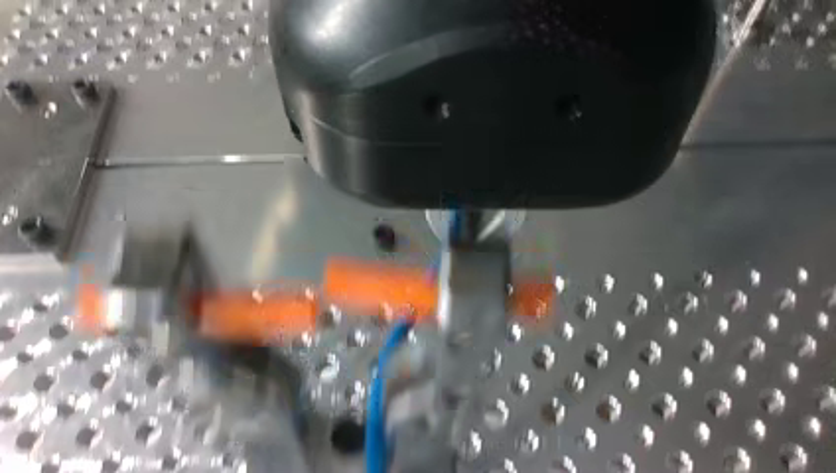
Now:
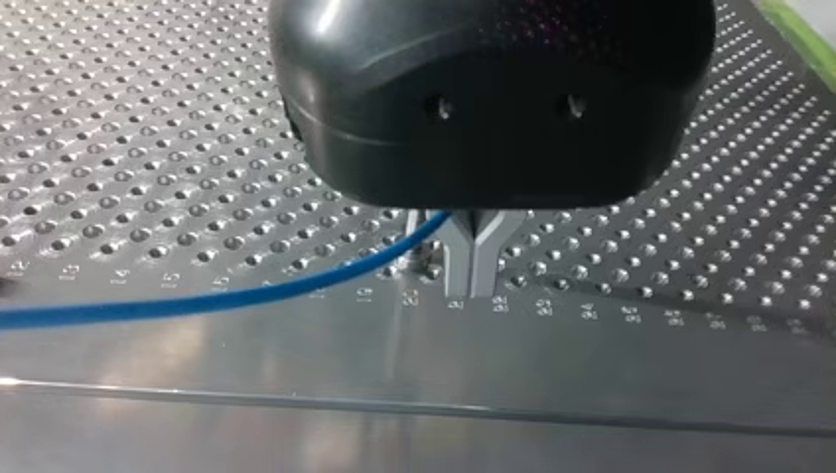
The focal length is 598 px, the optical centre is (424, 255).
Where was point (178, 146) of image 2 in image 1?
out of view
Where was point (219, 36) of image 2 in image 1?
out of view
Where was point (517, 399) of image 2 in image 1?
out of view
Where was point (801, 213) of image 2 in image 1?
out of view
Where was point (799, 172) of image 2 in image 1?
out of view
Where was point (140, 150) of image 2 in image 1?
out of view
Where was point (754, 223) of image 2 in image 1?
out of view
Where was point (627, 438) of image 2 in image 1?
out of view
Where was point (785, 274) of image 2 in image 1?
out of view
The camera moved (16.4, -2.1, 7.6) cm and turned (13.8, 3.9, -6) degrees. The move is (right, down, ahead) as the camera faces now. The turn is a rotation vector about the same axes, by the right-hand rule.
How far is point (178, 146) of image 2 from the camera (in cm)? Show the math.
Same point in image 1: out of view, so can't triangulate
Depth by eye ≈ 31.5 cm
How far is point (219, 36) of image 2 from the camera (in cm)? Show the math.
Same point in image 1: out of view, so can't triangulate
Depth by eye ≈ 40.9 cm
